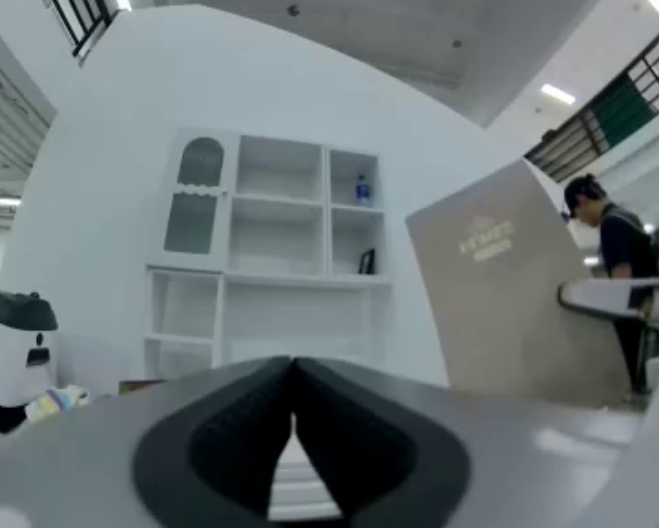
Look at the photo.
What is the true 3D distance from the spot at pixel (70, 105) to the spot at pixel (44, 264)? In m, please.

About 1.23 m.

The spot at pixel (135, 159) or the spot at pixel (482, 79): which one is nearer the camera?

The spot at pixel (135, 159), I think.

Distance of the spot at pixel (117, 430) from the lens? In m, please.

Depth: 0.05 m.

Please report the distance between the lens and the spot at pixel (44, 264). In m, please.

About 1.07 m from the camera.

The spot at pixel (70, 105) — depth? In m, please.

The depth is 1.26 m.

